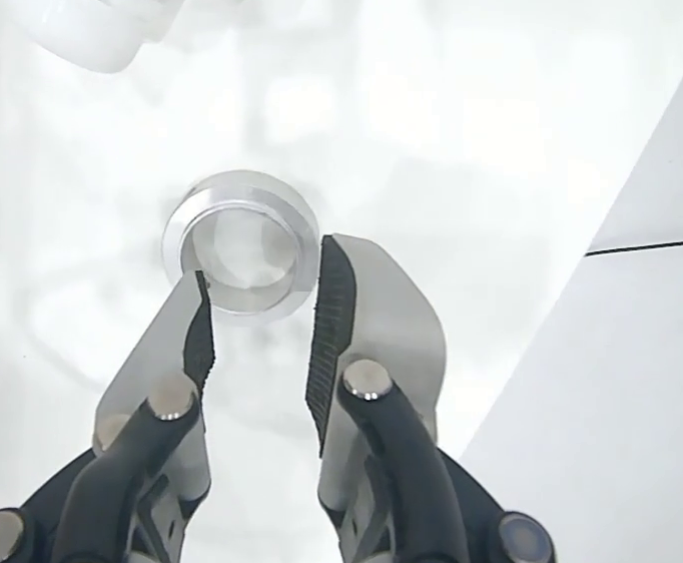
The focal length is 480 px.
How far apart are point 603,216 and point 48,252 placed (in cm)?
18.3

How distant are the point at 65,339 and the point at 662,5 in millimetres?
220

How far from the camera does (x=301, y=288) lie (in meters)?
0.161

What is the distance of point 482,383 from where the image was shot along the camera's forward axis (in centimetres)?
19.1

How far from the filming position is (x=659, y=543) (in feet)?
3.786

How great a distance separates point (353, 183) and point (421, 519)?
3.92 inches

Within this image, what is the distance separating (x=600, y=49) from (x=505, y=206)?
4.9 cm

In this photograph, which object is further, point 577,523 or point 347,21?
point 577,523

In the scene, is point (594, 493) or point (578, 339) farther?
point (594, 493)

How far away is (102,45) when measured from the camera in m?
0.090

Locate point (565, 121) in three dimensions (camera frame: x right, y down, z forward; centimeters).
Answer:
(6.3, -4.4, 14.0)

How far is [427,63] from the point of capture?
130 millimetres

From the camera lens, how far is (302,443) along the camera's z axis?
0.209m

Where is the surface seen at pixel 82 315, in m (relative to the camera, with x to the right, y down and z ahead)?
(-0.098, 0.015, 0.173)

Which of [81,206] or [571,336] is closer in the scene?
[81,206]

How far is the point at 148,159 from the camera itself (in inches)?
5.57

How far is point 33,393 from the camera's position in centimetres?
19.5
